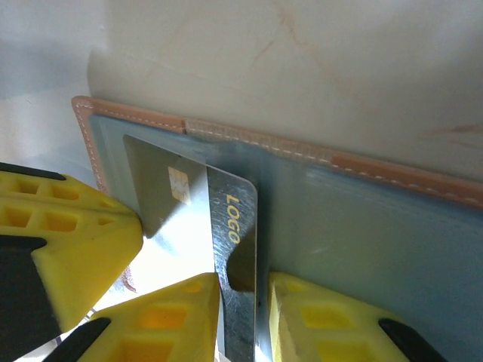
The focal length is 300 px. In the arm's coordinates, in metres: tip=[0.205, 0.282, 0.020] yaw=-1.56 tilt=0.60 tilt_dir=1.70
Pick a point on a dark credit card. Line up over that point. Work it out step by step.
Dark credit card: at (230, 219)
Going straight down, the gripper lands at: (244, 286)
Error right in the picture ≈ -0.004 m
Error up in the picture ≈ 0.026 m
Picture right, in the arm's axes = (cos(yaw), sin(yaw)) = (cos(-1.56), sin(-1.56)) = (0.011, -1.000)
Picture up, in the arm's axes = (-sin(yaw), cos(yaw)) = (1.000, 0.011)
Move = error right × picture right + error up × picture up = -0.004 × (0.011, -1.000) + 0.026 × (1.000, 0.011) = (0.026, 0.004) m
New position = tip + move = (0.205, 0.282) + (0.026, 0.004) = (0.231, 0.286) m
Distance to move = √(0.026² + 0.004²) = 0.026 m
Lined up already (within 0.02 m)? 0.026 ≥ 0.02, so no
